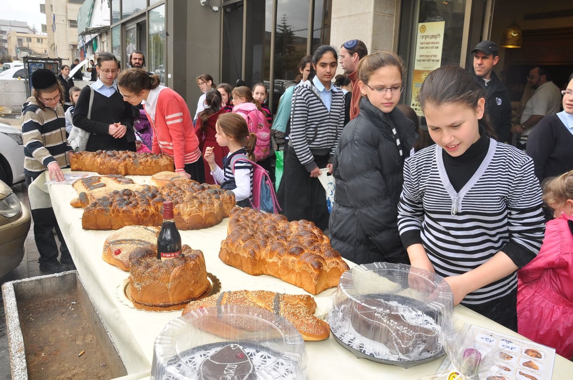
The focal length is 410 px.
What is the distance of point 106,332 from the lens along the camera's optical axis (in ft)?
8.39

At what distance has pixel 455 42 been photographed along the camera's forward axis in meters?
5.12

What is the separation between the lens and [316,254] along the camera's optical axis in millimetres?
2020

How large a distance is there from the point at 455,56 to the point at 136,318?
4888mm

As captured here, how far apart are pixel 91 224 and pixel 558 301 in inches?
113

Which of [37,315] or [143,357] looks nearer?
[143,357]

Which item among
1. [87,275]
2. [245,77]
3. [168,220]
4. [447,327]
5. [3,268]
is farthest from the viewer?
[245,77]

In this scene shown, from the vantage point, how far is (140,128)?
6246 mm

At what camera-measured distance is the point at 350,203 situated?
2.35 metres

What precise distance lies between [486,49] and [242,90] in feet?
11.2

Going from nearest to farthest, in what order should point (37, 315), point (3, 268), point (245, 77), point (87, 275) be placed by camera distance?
point (87, 275) → point (37, 315) → point (3, 268) → point (245, 77)

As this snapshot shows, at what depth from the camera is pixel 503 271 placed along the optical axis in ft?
5.64

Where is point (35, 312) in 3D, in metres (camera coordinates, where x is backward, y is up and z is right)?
(-3.11, -0.92, -1.88)

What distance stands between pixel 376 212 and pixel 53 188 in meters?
3.07

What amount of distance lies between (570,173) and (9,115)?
774 inches

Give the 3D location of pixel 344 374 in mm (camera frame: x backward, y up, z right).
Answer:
(-1377, -615, 193)

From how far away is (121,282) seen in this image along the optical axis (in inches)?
80.9

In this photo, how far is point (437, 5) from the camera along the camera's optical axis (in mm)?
5332

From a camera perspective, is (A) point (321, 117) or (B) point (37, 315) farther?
(A) point (321, 117)

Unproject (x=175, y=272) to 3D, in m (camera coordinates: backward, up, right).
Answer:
(-1.83, -0.36, -0.49)

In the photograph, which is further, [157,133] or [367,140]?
[157,133]

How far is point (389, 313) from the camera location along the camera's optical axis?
149cm

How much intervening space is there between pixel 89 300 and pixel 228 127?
175 centimetres
